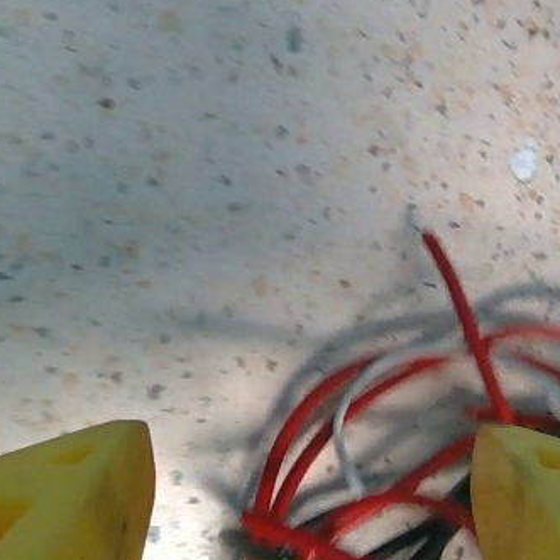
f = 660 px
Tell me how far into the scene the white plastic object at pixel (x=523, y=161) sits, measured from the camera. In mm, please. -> approx. 159 mm
